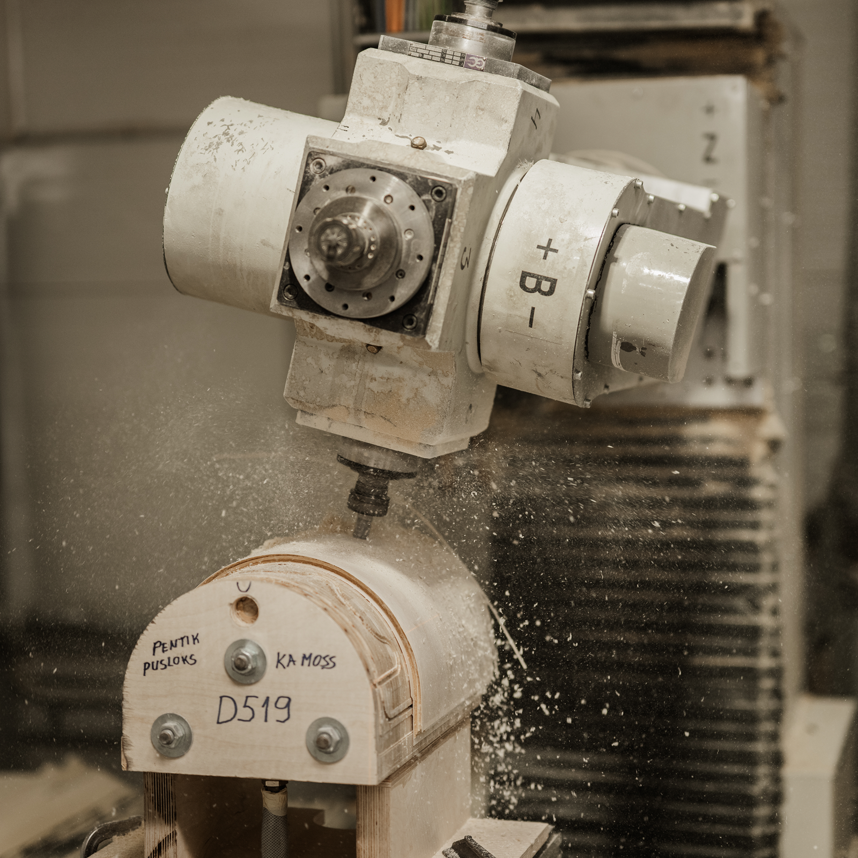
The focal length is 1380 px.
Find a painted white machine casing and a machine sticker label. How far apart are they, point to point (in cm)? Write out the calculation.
Painted white machine casing: pixel (468, 258), depth ≈ 172.9 cm
Machine sticker label: pixel (447, 56), depth ≈ 174.6 cm
Offset across the image ≈ 25.9 cm
Depth offset = 174.6 − 172.9 = 1.7 cm
Straight-line distance = √(offset across the image² + depth offset²) = √(25.9² + 1.7²) = 26.0 cm
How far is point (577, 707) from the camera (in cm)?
209.3
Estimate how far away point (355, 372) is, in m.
1.82
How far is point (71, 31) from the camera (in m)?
2.33
